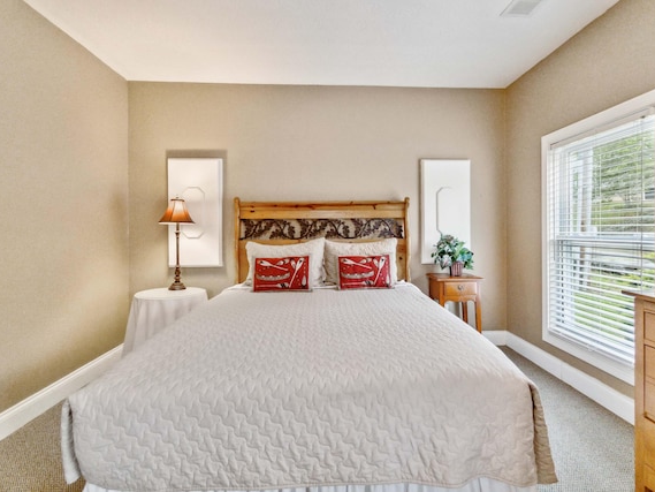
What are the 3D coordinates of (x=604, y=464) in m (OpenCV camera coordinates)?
(1.39, 1.10, 1.70)

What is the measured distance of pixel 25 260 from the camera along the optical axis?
2273 mm

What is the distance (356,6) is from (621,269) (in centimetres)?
240

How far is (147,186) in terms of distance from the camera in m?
3.42

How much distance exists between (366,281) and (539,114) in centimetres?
207

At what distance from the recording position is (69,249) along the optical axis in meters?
2.65

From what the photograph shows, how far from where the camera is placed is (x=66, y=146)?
102 inches

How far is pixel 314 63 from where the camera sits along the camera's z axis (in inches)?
117

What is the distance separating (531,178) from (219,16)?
2810 millimetres

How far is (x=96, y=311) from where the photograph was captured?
296 cm

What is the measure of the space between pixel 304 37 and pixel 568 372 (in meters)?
3.21

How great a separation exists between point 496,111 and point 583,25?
1.11 m

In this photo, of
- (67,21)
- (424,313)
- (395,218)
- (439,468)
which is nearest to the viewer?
(439,468)

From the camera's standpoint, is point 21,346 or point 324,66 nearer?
point 21,346

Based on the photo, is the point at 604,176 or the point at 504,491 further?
the point at 604,176

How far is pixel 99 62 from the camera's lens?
2.96 m

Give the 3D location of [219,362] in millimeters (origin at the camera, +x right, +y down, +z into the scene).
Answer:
(-420, 454, 1374)

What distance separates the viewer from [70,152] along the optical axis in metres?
2.64

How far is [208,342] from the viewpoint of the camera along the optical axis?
157 cm

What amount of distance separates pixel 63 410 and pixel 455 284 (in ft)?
9.14

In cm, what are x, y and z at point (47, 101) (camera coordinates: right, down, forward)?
(-189, -97, 242)

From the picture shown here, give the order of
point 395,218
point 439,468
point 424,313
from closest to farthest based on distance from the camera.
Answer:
1. point 439,468
2. point 424,313
3. point 395,218

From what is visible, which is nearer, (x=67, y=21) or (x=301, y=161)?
(x=67, y=21)
